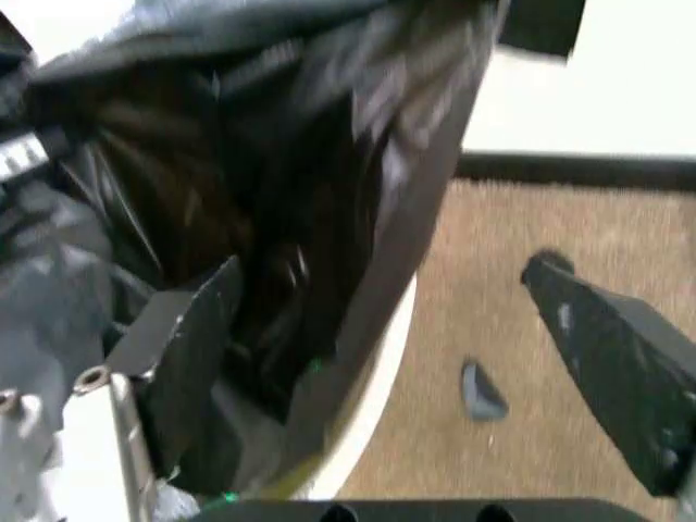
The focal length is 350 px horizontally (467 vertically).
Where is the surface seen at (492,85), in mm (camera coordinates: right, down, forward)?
(197, -177, 466)

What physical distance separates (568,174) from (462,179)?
5.97 inches

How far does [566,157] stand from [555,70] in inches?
4.67

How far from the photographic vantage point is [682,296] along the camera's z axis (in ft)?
1.44

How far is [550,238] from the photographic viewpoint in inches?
20.27

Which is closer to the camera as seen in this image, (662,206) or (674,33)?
(674,33)

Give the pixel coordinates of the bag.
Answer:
(272, 218)

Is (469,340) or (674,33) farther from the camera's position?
(469,340)

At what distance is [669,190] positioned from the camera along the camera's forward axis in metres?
0.48

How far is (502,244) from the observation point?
53.4cm

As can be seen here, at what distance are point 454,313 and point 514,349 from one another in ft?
0.29

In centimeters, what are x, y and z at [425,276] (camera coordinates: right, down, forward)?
(12.7, 1.6, 55.0)

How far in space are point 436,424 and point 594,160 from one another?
35.8 centimetres

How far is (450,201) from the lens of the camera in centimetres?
58.4

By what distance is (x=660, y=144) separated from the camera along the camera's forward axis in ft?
1.48

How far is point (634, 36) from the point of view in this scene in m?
0.38

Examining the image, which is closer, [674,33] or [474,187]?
[674,33]

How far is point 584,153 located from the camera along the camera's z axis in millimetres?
497
